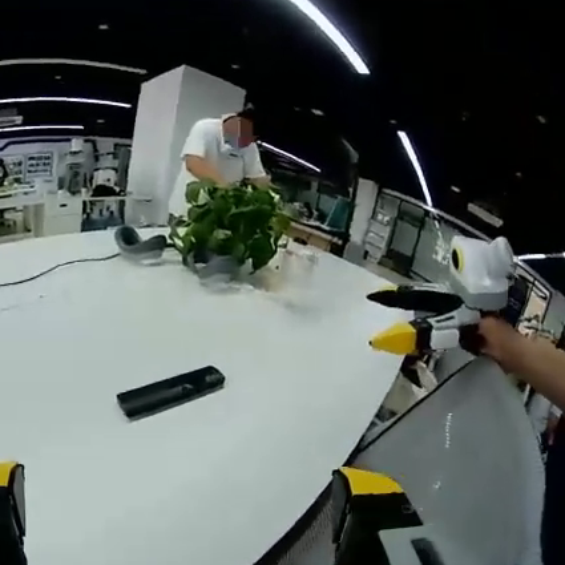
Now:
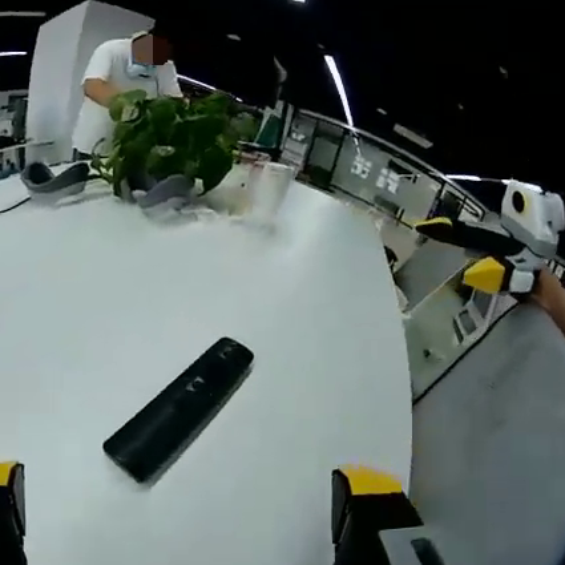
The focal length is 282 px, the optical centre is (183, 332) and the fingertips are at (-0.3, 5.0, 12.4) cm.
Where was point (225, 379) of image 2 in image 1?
[200, 386]
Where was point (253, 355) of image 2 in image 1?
[224, 380]
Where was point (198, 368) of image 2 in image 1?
[187, 377]
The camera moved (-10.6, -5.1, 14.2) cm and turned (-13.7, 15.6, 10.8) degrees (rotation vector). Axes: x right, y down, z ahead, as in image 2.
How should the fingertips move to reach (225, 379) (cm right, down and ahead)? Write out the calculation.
In image 1: (200, 386)
Lens distortion: small
With the camera's turn undone = (200, 386) rotated by (13.7, -15.6, -10.8) degrees = (126, 321)
Parallax in x = 126 - 225 = -99 px
Pixels from centre = 126 - 183 = -57 px
Depth = (focal length * move right - pixels from centre * move ahead) / parallax = (282 * (-10.6) - (-57) * 14.2) / (-99) = (-2989.2 - (-809.4)) / (-99) = -2179.8 / (-99) = 22.0 cm
Right of the camera = (x - centre x) * depth / focal length = (225 - 183) * 22.0 / 282 = 3.3 cm
Down from the camera = (y - centre y) * depth / focal length = (379 - 332) * 22.0 / 282 = 3.7 cm
From the fingertips = (right, down, depth) - fingertips = (3.3, 3.7, 22.0) - (-0.3, 5.0, 12.4) = (3.6, -1.3, 9.6) cm
Between the fingers? no
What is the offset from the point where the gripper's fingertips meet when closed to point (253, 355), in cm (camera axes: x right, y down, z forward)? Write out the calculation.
In image 1: (224, 380)
Lens distortion: small
With the camera's turn undone = (224, 380) rotated by (13.7, -15.6, -10.8) degrees = (149, 311)
Parallax in x = 149 - 253 = -104 px
Pixels from centre = 149 - 183 = -34 px
Depth = (focal length * move right - pixels from centre * move ahead) / parallax = (282 * (-10.6) - (-34) * 14.2) / (-104) = (-2989.2 - (-482.8)) / (-104) = -2506.4 / (-104) = 24.1 cm
Right of the camera ~ 6.2 cm
Down from the camera ~ 2.0 cm
From the fingertips = (right, down, depth) - fingertips = (6.2, 2.0, 24.1) - (-0.3, 5.0, 12.4) = (6.5, -3.0, 11.7) cm
Between the fingers? no
